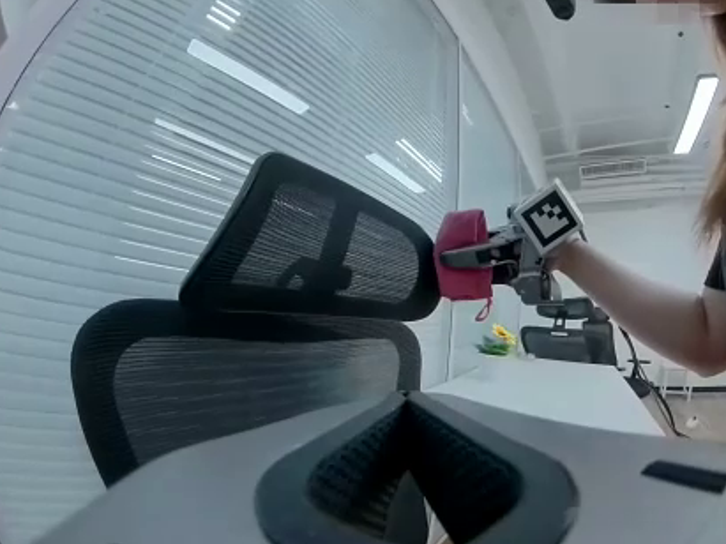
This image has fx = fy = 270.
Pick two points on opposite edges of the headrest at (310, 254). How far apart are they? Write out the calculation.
Real size: about 17.2 cm
Opposite edges: (307, 312), (316, 169)
Size in pixels = sqrt((316 - 307)^2 + (312 - 169)^2) = 143 px
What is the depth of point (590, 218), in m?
3.51
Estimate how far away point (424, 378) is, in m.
0.76
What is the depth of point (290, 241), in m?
0.26
